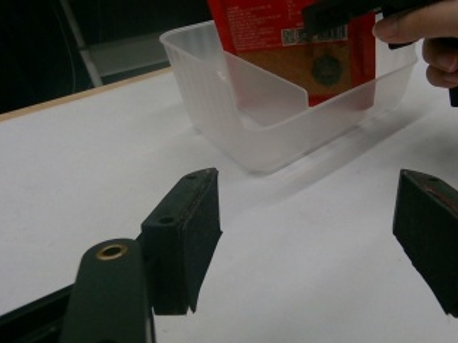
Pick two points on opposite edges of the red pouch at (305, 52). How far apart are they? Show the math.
Actual size ~ 13.5 cm
Edge pixels: (231, 52), (374, 52)
Size in the image = 374 - 231 = 143 px
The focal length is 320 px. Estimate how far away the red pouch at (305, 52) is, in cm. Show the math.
Distance from the camera = focal length * actual size / size in the image = 320 * 13.5 / 143 = 30.2 cm
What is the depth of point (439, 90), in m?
0.388
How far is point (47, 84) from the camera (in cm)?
148.7
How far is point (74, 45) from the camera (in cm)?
139.7
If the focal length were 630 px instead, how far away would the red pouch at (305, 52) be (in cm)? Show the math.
Distance from the camera = focal length * actual size / size in the image = 630 * 13.5 / 143 = 59.5 cm
